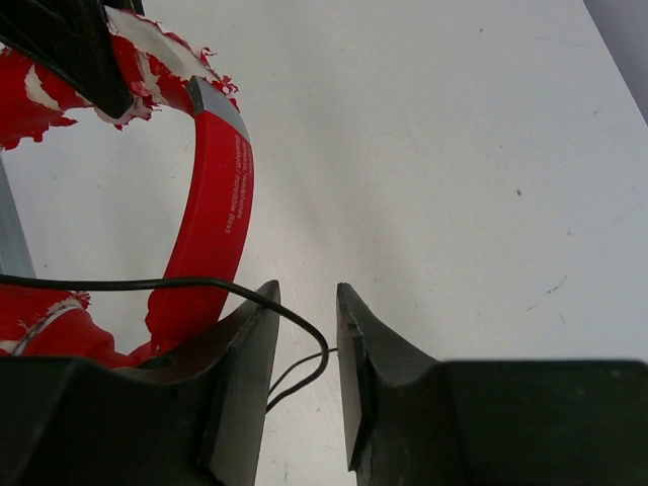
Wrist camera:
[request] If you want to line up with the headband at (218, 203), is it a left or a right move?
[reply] left
